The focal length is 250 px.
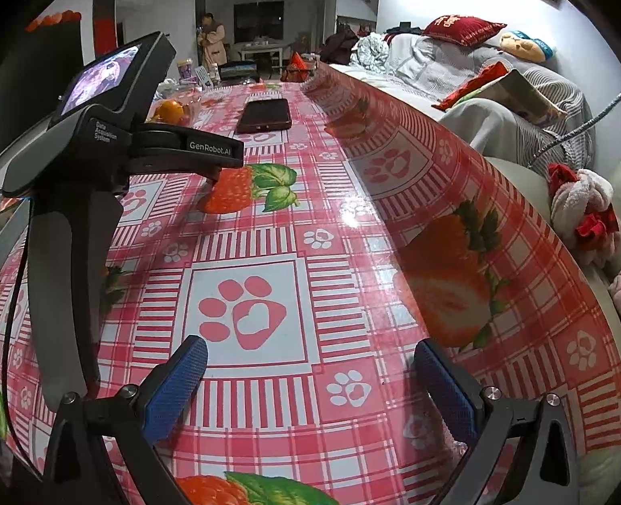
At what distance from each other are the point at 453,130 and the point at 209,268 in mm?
753

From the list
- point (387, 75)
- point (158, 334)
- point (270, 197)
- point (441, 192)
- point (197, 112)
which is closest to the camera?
point (158, 334)

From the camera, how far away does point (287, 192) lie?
195 mm

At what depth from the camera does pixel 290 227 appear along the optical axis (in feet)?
0.549

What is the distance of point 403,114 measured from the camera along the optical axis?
0.623 feet

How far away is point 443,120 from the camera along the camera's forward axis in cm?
59.9

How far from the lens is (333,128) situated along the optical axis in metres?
0.293

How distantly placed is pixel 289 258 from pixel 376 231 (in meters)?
0.063

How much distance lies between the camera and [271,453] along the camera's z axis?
0.075 metres

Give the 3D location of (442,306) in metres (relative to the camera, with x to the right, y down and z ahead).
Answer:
(0.072, 0.028, 0.119)

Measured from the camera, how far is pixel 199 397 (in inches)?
3.55

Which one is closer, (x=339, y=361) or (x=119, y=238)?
(x=339, y=361)

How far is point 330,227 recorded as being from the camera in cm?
16.8

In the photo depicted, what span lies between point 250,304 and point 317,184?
0.400 feet

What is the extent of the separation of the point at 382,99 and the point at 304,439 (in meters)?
0.289

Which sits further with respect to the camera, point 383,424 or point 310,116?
point 310,116

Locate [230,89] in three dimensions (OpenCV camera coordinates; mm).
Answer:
(-207, -427, 523)

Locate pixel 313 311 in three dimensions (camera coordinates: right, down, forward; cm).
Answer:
(0.2, 3.0, 12.5)

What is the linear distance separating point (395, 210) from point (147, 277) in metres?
0.179

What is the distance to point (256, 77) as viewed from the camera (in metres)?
0.817

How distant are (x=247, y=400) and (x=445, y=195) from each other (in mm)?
167

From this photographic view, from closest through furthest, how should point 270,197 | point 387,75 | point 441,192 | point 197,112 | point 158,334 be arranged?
1. point 158,334
2. point 441,192
3. point 270,197
4. point 197,112
5. point 387,75

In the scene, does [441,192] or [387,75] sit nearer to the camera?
[441,192]
